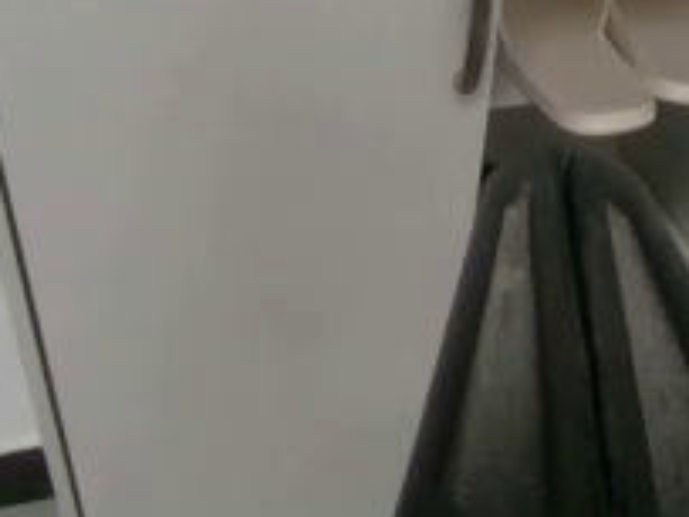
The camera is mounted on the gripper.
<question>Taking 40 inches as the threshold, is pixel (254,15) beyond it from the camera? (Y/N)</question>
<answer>N.</answer>
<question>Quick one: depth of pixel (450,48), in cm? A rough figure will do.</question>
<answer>From the viewpoint of this photo, pixel (450,48) is 49 centimetres away.</answer>
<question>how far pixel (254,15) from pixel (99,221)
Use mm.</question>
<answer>The vector from pixel (254,15) to pixel (99,221) has a length of 119 millimetres.</answer>
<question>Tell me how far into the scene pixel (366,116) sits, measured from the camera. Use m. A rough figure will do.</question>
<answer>Seen from the camera, pixel (366,116) lies at a depth of 0.51 metres.</answer>
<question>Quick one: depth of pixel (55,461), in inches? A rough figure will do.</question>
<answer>The z-distance from the camera to pixel (55,461) is 24 inches.</answer>
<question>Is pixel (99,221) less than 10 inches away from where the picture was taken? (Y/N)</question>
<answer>N.</answer>
